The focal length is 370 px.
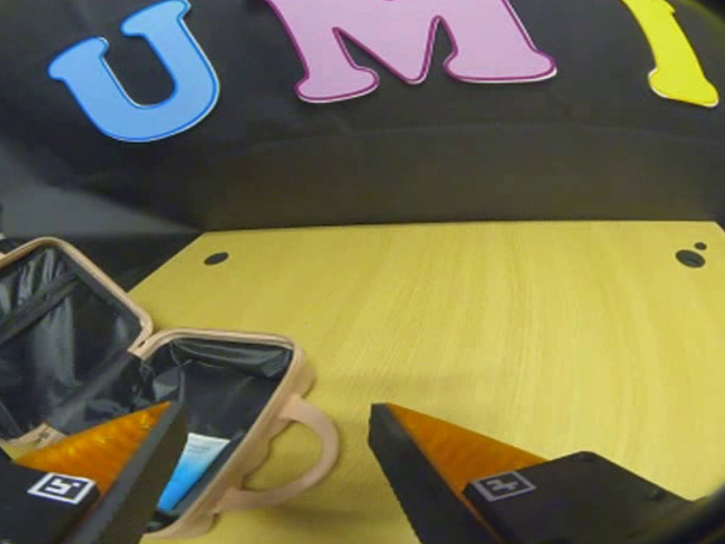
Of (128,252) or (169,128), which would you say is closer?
(169,128)

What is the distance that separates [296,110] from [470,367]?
0.487 meters

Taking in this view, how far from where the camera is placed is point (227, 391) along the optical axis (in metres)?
0.378

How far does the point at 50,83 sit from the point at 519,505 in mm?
869

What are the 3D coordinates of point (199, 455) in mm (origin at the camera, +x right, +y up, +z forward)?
(-148, -206, 285)

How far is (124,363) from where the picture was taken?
372 mm

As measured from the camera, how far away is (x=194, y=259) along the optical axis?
71.7cm

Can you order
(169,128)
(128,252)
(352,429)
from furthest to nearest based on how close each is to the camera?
(128,252)
(169,128)
(352,429)

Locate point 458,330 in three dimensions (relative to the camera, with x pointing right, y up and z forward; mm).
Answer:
(122, -78, 432)

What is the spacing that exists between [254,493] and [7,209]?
2.644 ft

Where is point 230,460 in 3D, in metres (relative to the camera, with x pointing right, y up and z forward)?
(-0.098, -0.176, 0.244)

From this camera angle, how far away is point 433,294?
19.69 inches

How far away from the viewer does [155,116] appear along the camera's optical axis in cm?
52.8

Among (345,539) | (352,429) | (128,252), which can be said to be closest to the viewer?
(345,539)

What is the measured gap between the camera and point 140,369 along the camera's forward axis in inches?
15.12

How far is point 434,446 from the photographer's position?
10.7 cm

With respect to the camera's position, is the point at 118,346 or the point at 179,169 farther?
the point at 179,169

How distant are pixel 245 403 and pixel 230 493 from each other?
13.2 centimetres

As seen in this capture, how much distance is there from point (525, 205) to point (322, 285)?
0.402 m

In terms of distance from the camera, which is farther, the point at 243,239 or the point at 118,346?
the point at 243,239

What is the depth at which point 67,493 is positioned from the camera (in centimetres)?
4.5

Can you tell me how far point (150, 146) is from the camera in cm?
58.6

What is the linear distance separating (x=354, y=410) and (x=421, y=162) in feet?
1.444
